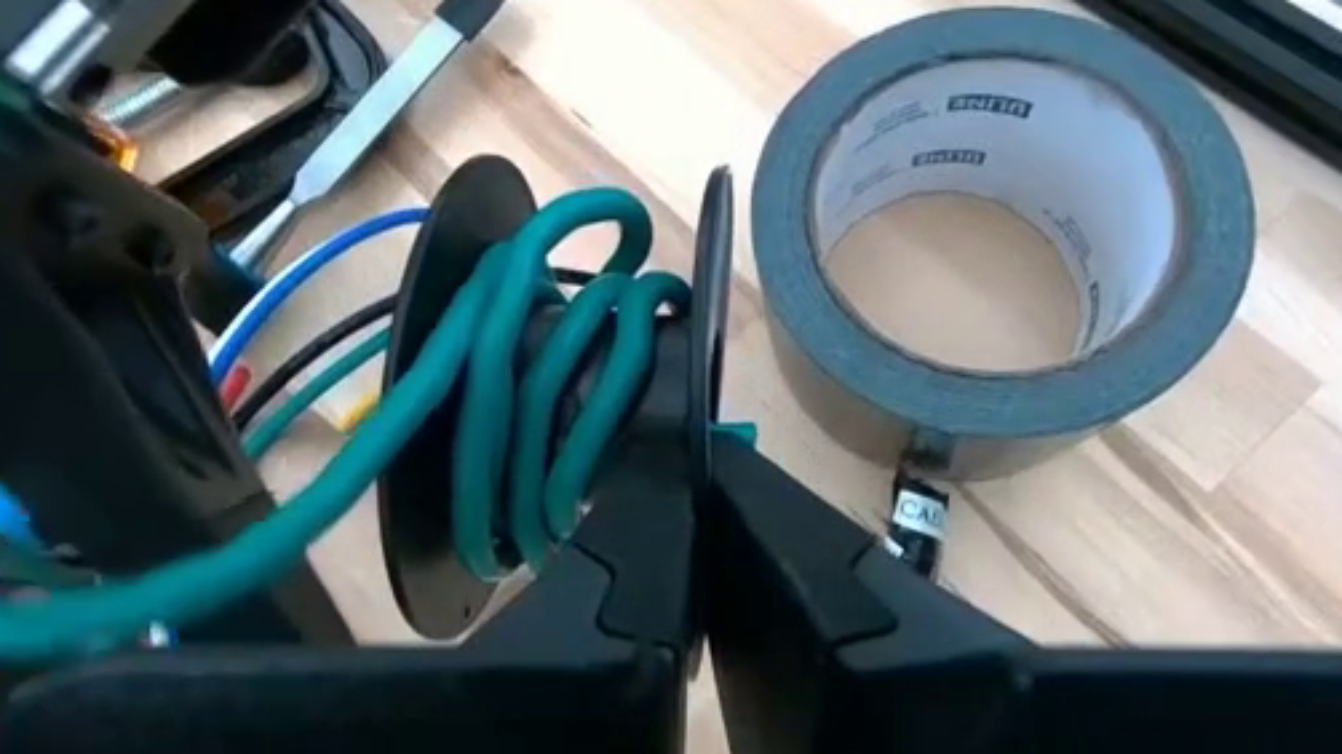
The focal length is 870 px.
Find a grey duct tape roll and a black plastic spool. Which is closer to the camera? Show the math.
Grey duct tape roll: pixel (1014, 108), depth ≈ 22.2 cm
Black plastic spool: pixel (485, 204), depth ≈ 13.2 cm
Comparison: 13.2 < 22.2
Closer: black plastic spool
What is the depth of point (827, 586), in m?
0.067
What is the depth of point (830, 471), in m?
0.257
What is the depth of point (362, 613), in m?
0.278
